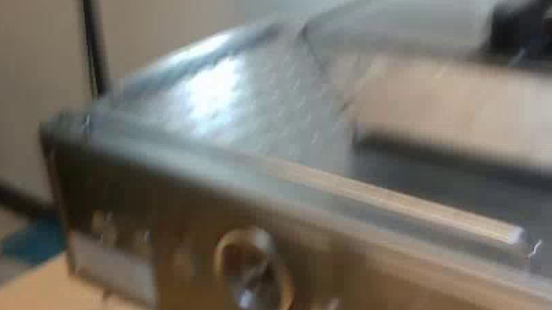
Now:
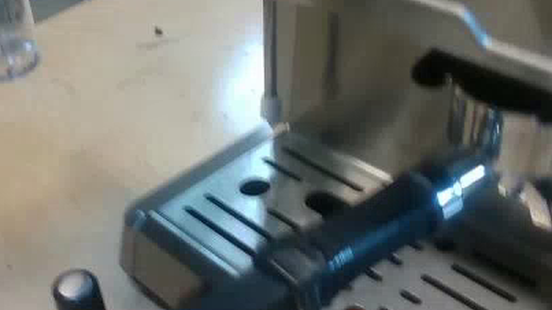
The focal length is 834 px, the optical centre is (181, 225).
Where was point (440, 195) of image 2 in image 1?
out of view
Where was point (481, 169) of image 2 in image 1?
out of view
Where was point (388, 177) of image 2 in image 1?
out of view
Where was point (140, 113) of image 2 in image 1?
out of view
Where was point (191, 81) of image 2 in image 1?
out of view
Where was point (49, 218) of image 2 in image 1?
out of view
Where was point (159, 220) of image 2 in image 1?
out of view
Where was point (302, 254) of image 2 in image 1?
out of view
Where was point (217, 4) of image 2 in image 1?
hidden
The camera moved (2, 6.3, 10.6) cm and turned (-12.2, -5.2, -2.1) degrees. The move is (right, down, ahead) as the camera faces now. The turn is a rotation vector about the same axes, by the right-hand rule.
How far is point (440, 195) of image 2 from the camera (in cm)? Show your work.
Same point in image 1: out of view, so can't triangulate
Estimated depth ≈ 31.4 cm
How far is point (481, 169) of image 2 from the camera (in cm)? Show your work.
Same point in image 1: out of view, so can't triangulate
Estimated depth ≈ 32.5 cm
